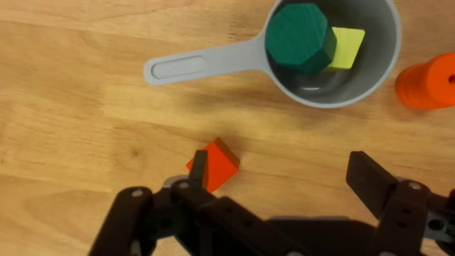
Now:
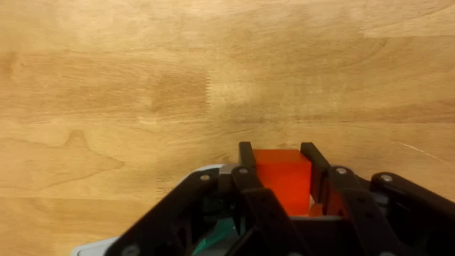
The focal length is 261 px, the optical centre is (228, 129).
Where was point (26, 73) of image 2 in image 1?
out of view
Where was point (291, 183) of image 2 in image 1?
moved
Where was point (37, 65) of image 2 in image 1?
out of view
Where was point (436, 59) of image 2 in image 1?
out of view
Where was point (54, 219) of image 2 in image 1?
[107, 57]
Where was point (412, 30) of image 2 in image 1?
out of view
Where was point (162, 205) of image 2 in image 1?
on the gripper
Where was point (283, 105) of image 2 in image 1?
out of view
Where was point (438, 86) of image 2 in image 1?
out of view
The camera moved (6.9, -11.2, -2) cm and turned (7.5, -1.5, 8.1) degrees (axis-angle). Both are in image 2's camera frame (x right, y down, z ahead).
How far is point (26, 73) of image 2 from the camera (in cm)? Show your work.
In image 1: out of view, so can't triangulate
Estimated depth ~ 27.2 cm
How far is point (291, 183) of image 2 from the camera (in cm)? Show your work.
In image 1: it moved, so can't triangulate
Estimated depth ~ 14.3 cm
